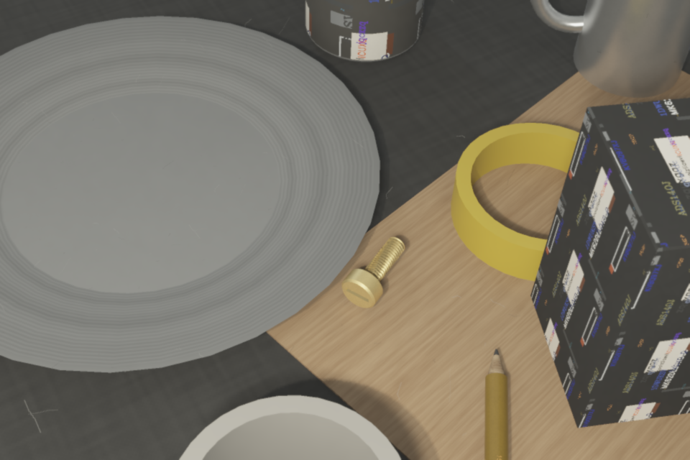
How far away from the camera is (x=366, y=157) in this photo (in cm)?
49.6

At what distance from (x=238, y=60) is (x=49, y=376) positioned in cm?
22.3

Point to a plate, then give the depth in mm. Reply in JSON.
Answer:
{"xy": [170, 190], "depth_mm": 495}

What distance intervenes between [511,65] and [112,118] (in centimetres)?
24.5

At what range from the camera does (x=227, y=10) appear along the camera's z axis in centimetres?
60.7

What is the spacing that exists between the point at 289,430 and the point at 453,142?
222mm

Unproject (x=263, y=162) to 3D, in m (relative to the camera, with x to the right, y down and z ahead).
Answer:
(-0.045, -0.037, 0.510)

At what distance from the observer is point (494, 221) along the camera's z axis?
0.460 metres

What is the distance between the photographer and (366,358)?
43.5 centimetres

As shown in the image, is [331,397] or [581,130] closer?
[581,130]

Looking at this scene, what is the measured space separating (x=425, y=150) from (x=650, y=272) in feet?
0.716

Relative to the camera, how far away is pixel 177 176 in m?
0.502

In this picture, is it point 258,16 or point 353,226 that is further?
point 258,16

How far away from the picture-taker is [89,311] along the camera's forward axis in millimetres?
437

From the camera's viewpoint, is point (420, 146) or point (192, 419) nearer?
point (192, 419)

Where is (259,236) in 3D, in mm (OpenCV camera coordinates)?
(-44, 4, 475)

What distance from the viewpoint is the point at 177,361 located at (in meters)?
0.409

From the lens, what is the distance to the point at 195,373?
1.407ft
